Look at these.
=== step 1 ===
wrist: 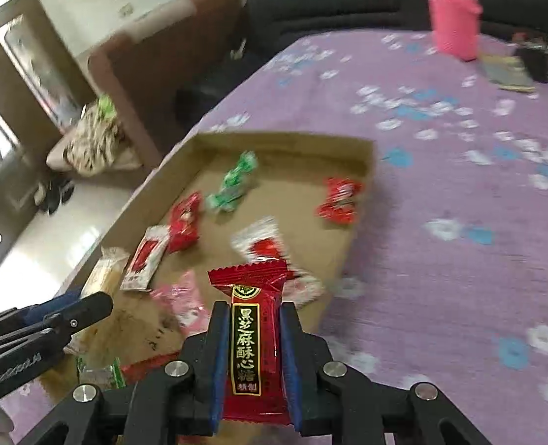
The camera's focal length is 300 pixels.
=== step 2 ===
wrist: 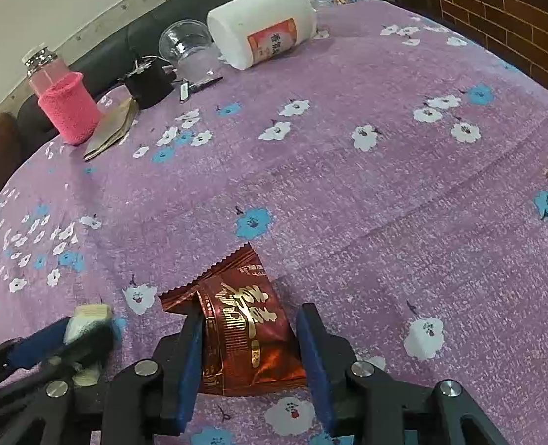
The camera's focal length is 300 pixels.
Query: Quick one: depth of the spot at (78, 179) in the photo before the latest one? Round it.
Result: Somewhere near 7 ft.
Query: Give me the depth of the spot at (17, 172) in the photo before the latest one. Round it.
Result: About 7 ft from the camera.
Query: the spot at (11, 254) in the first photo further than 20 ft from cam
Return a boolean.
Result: false
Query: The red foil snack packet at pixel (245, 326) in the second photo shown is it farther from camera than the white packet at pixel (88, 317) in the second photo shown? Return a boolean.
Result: false
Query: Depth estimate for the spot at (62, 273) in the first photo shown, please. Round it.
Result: I'd estimate 5 ft.
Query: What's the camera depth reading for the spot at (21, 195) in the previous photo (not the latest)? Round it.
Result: It's roughly 7 ft from the lens.
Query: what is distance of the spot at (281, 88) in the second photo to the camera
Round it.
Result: 1 ft.
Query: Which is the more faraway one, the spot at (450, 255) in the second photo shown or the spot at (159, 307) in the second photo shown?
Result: The spot at (159, 307) in the second photo shown, I'd say.
